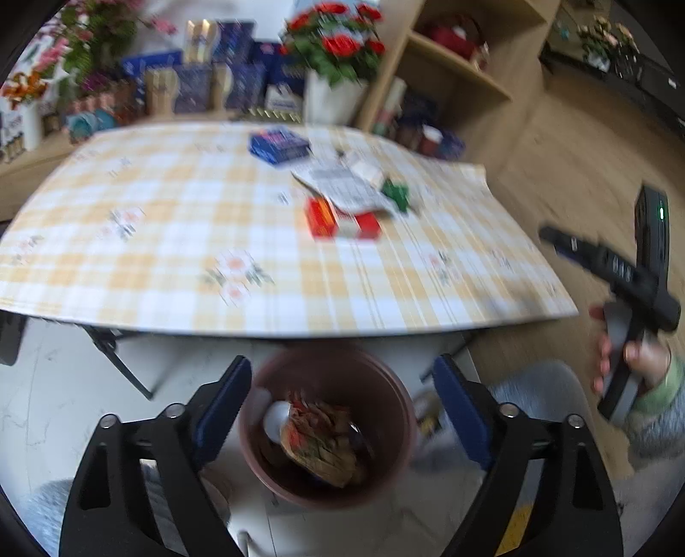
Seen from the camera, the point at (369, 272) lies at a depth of 31.0 cm.
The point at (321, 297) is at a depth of 26.4 cm.
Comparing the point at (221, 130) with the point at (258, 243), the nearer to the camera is the point at (258, 243).
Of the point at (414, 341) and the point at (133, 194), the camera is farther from the point at (414, 341).
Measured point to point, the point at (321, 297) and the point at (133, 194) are 31.6 cm apart.
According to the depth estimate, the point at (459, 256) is 39.8 cm from the camera.
